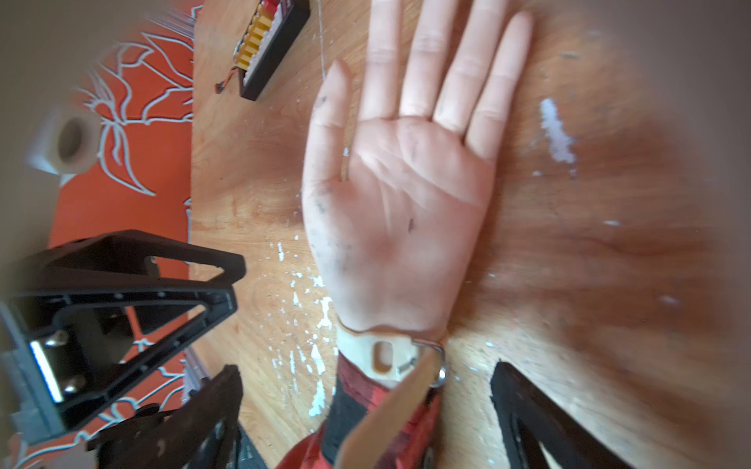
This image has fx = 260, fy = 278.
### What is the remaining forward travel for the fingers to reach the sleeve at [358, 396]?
Around 1.8 cm

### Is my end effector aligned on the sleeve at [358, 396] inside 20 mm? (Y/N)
N

